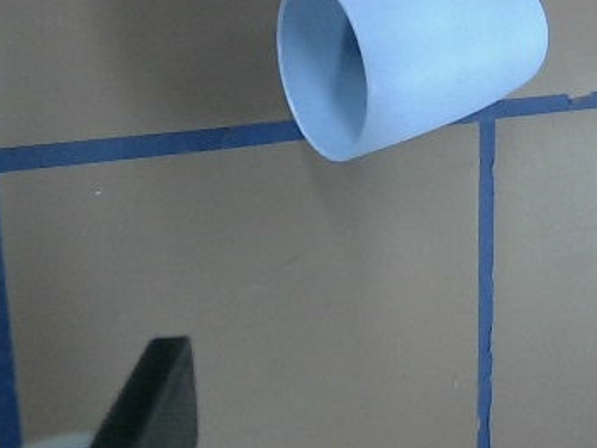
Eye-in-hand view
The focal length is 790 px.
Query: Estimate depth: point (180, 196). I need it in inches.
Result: Around 14.1in.
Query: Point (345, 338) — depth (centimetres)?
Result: About 40.4cm.
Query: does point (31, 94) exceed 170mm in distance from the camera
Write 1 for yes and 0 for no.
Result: 1
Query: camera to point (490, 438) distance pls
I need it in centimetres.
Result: Estimated at 45.4cm.
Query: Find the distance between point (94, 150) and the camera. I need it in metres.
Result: Around 0.340m.
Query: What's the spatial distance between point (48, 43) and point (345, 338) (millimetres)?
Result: It's about 196mm.
